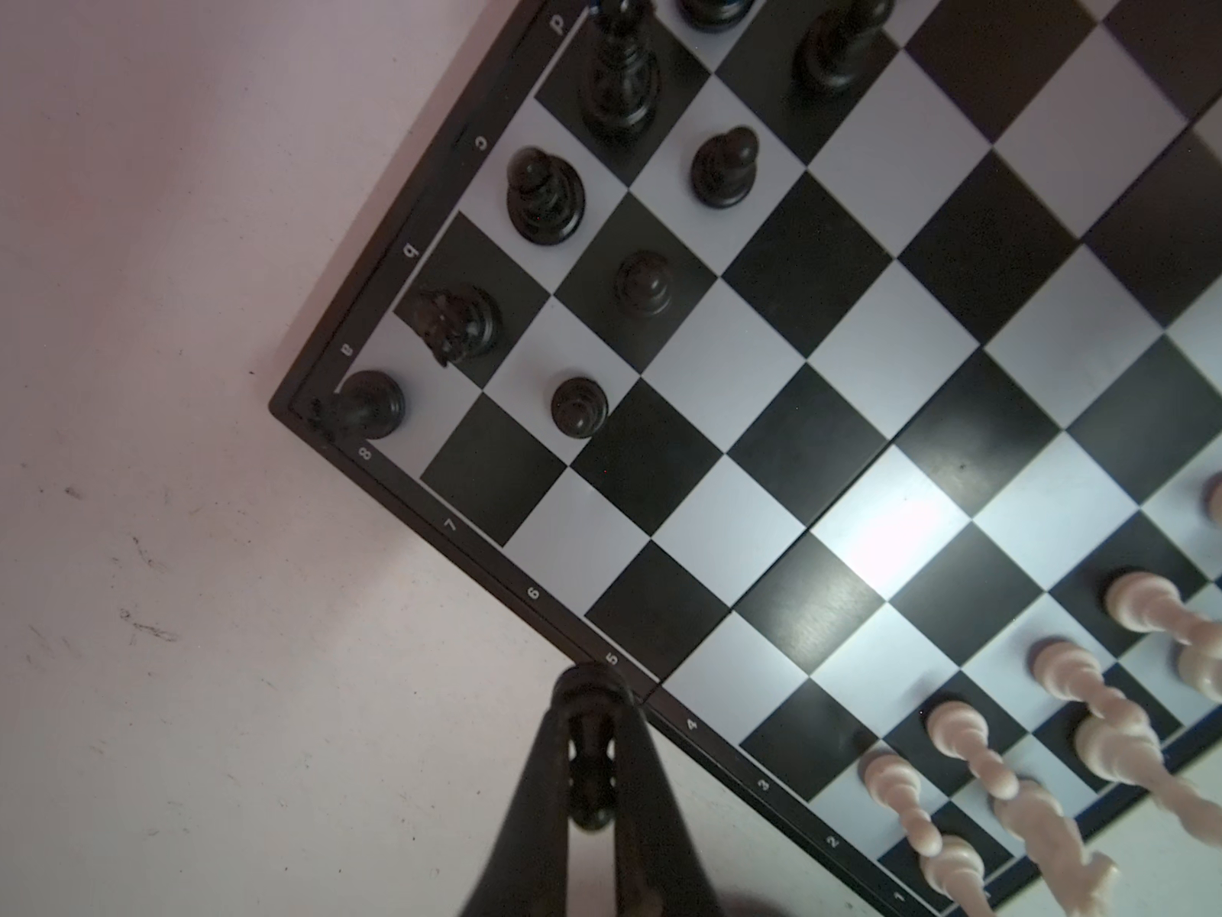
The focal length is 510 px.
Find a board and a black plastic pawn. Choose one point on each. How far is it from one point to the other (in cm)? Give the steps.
Board: at (956, 367), depth ≈ 13.7 cm
Black plastic pawn: at (579, 403), depth ≈ 13.6 cm
Gap in the image plane ≈ 10.2 cm
Depth gap = 13.7 - 13.6 = 0.1 cm
Distance = √(gap in the image plane² + depth gap²) = √(10.2² + 0.1²) = 10.2 cm
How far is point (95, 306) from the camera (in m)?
0.163
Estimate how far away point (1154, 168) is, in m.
0.125
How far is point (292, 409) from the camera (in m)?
0.150
